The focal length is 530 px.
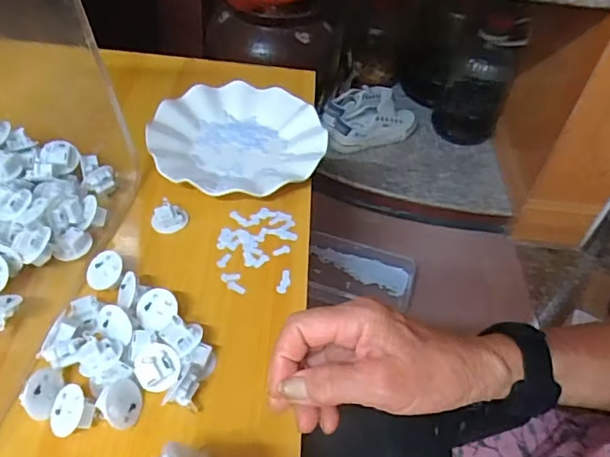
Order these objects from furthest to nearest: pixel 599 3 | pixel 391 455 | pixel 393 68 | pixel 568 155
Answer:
pixel 393 68, pixel 568 155, pixel 599 3, pixel 391 455

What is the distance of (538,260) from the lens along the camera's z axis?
120.5cm

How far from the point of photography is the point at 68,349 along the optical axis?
38.0cm

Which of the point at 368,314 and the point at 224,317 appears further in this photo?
the point at 224,317

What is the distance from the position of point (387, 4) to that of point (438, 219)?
496mm

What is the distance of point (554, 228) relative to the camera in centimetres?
119.4

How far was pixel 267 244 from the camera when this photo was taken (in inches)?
19.50

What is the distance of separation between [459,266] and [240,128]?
2.691ft

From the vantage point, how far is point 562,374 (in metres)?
0.344

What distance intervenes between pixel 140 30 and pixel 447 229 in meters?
0.892

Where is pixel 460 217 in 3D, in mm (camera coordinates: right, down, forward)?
(364, -25, 1247)

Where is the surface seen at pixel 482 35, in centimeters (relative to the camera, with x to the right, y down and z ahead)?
(41.0, -44.6, 123.5)

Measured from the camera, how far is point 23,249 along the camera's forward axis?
0.422 m

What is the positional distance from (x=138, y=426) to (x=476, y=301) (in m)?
1.019

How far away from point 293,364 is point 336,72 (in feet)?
4.106

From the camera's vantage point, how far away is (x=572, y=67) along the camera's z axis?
1.099 metres

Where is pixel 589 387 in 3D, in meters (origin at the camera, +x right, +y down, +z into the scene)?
(0.185, 0.104, 0.348)

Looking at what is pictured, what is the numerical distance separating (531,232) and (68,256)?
1046 millimetres

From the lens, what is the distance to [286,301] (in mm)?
458

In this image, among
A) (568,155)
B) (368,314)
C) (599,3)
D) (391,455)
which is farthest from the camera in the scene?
(568,155)

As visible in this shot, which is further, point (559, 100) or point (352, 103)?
point (352, 103)

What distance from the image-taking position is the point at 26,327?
417mm

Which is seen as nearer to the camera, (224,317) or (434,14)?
(224,317)
